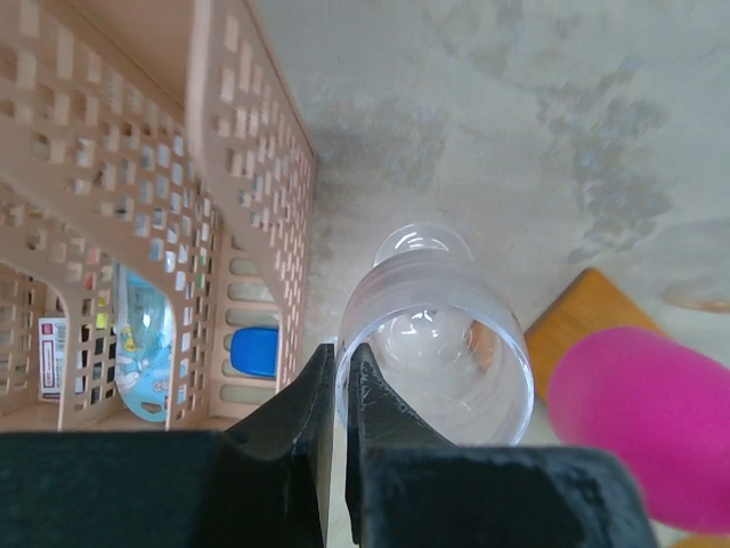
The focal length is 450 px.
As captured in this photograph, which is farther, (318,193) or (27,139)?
(318,193)

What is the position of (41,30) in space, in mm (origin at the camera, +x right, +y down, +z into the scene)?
(-136, -102, 182)

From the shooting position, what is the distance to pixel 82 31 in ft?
0.67

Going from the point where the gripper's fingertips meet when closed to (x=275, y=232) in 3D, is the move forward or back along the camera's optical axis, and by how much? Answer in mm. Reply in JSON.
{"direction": "forward", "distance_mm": 129}

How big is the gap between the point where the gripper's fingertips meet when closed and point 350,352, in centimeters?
1.8

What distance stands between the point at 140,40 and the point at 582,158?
1.223ft

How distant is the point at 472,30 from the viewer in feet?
1.38

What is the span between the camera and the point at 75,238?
12.98 inches

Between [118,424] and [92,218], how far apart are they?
0.24 metres

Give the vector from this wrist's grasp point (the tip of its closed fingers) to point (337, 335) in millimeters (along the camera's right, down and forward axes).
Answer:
(-23, 28, 268)

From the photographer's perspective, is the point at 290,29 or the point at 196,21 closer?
the point at 196,21

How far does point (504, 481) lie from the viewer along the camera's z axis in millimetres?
31

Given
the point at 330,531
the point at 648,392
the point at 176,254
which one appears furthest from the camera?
the point at 176,254

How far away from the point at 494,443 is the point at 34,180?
21.6 cm

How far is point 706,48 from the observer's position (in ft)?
1.38

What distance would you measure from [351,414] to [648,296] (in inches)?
16.68

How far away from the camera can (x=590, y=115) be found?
41.8cm

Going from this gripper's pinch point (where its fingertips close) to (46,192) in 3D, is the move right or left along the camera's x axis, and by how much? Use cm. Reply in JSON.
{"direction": "left", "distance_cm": 13.1}

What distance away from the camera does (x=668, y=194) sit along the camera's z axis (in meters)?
0.42

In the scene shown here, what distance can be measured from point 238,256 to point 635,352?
32.6 cm

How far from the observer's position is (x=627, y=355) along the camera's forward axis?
213 mm

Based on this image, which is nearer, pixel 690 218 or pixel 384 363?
pixel 384 363

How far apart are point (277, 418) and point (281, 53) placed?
1.376ft

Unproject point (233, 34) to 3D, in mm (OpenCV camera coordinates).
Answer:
(-54, -95, 172)

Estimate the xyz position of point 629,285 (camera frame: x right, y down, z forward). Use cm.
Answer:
(24.5, 0.8, 41.7)

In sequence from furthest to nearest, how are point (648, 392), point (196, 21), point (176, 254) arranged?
point (176, 254) > point (648, 392) > point (196, 21)

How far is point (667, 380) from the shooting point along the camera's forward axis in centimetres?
19.6
